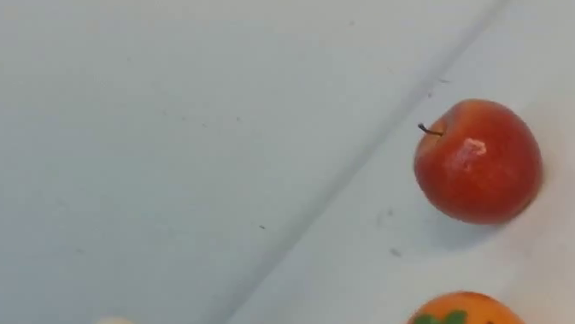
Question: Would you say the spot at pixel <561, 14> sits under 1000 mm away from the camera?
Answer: Yes

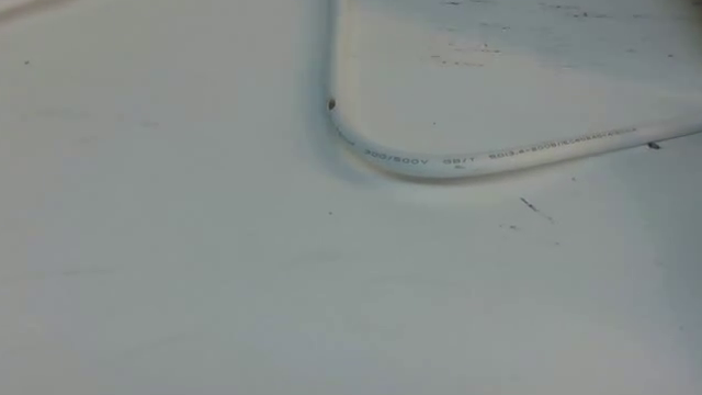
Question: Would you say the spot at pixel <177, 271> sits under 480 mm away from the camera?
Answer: Yes

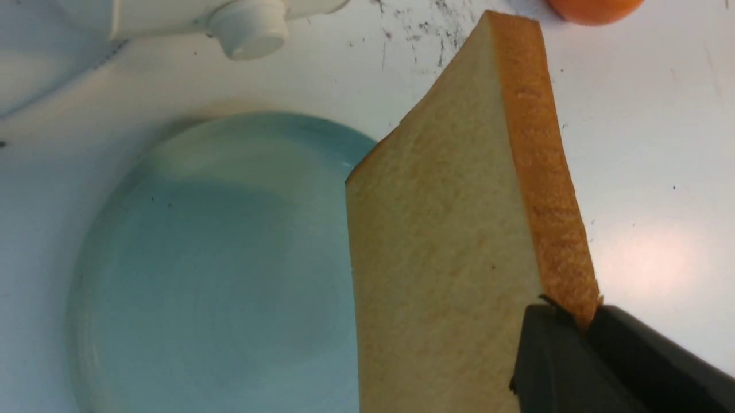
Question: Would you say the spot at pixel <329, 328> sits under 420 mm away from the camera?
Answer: Yes

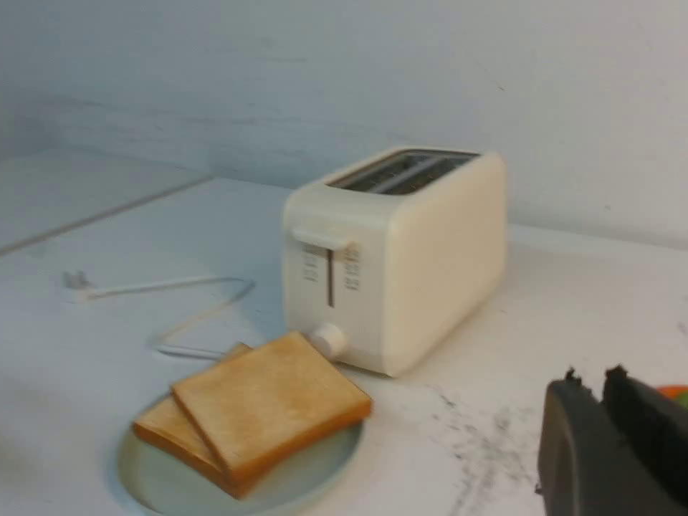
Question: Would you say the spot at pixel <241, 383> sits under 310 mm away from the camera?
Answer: No

